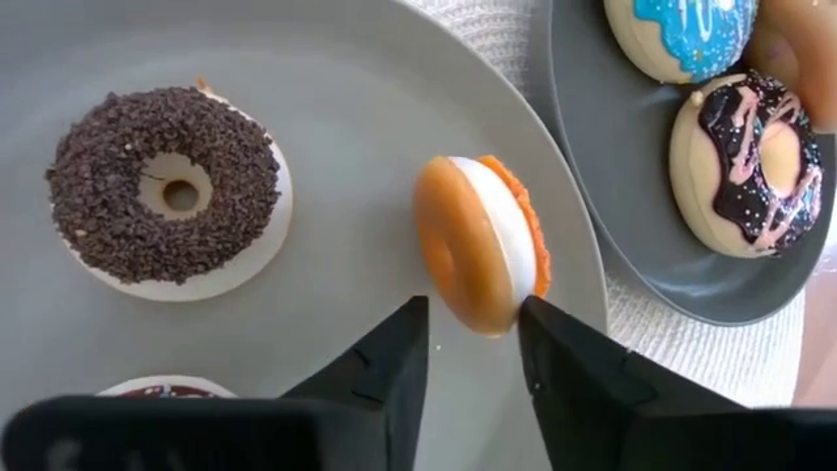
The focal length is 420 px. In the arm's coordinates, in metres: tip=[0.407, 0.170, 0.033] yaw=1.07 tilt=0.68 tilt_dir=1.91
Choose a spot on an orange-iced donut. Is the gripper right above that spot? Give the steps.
Orange-iced donut: pixel (478, 242)
Where the gripper would land: (461, 313)
Offset right in the image ≈ -0.003 m
Offset up in the image ≈ 0.016 m
Image right, in the arm's axes = (cos(yaw), sin(yaw)) = (cos(1.07), sin(1.07)) = (0.480, 0.877)
Image up, in the arm's axes = (-sin(yaw), cos(yaw)) = (-0.877, 0.480)
Move = offset right × image right + offset up × image up = -0.003 × (0.480, 0.877) + 0.016 × (-0.877, 0.480) = (-0.015, 0.005) m
Goal = tip + move = (0.407, 0.170) + (-0.015, 0.005) = (0.392, 0.175) m
Length of the move = √((-0.015)² + 0.005²) = 0.016 m
Lined up (within 0.02 m)? 0.016 < 0.02, so yes
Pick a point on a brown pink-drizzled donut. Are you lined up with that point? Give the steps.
Brown pink-drizzled donut: pixel (746, 165)
Where the gripper would land: (461, 313)
Offset right in the image ≈ 0.133 m
Offset up in the image ≈ 0.057 m
Image right, in the arm's axes = (cos(yaw), sin(yaw)) = (cos(1.07), sin(1.07)) = (0.480, 0.877)
Image up, in the arm's axes = (-sin(yaw), cos(yaw)) = (-0.877, 0.480)
Move = offset right × image right + offset up × image up = 0.133 × (0.480, 0.877) + 0.057 × (-0.877, 0.480) = (0.014, 0.144) m
Goal = tip + move = (0.407, 0.170) + (0.014, 0.144) = (0.421, 0.314) m
Length of the move = √(0.014² + 0.144²) = 0.145 m
Lined up (within 0.02 m)? 0.145 ≥ 0.02, so no
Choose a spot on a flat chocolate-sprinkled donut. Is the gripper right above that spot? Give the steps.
Flat chocolate-sprinkled donut: pixel (166, 194)
Where the gripper would land: (461, 313)
Offset right in the image ≈ -0.069 m
Offset up in the image ≈ 0.027 m
Image right, in the arm's axes = (cos(yaw), sin(yaw)) = (cos(1.07), sin(1.07)) = (0.480, 0.877)
Image up, in the arm's axes = (-sin(yaw), cos(yaw)) = (-0.877, 0.480)
Move = offset right × image right + offset up × image up = -0.069 × (0.480, 0.877) + 0.027 × (-0.877, 0.480) = (-0.057, -0.048) m
Goal = tip + move = (0.407, 0.170) + (-0.057, -0.048) = (0.350, 0.122) m
Length of the move = √((-0.057)² + (-0.048)²) = 0.075 m
Lined up (within 0.02 m)? 0.075 ≥ 0.02, so no
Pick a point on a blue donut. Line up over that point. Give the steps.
Blue donut: pixel (687, 32)
Where the gripper would land: (461, 313)
Offset right in the image ≈ 0.101 m
Offset up in the image ≈ 0.105 m
Image right, in the arm's axes = (cos(yaw), sin(yaw)) = (cos(1.07), sin(1.07)) = (0.480, 0.877)
Image up, in the arm's axes = (-sin(yaw), cos(yaw)) = (-0.877, 0.480)
Move = offset right × image right + offset up × image up = 0.101 × (0.480, 0.877) + 0.105 × (-0.877, 0.480) = (-0.044, 0.139) m
Goal = tip + move = (0.407, 0.170) + (-0.044, 0.139) = (0.363, 0.309) m
Length of the move = √((-0.044)² + 0.139²) = 0.146 m
Lined up before the move (within 0.02 m)? 0.146 ≥ 0.02, so no
